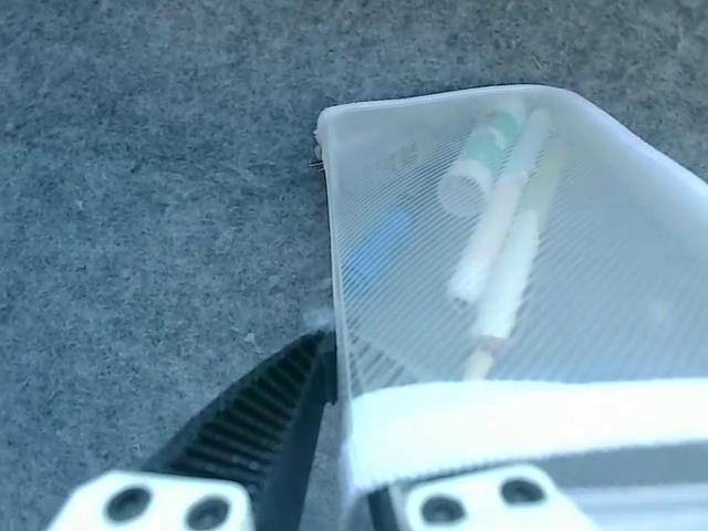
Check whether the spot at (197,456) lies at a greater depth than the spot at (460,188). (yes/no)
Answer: no
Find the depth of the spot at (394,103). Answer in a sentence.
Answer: It's 25.1 cm away.
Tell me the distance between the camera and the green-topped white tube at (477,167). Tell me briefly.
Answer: Estimated at 25.1 cm.
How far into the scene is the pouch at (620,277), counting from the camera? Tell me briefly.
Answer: Estimated at 23.7 cm.
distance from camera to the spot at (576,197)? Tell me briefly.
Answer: Roughly 24.8 cm.
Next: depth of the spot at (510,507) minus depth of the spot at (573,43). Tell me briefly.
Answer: Roughly -17.8 cm.
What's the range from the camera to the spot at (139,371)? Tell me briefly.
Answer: About 24.4 cm.
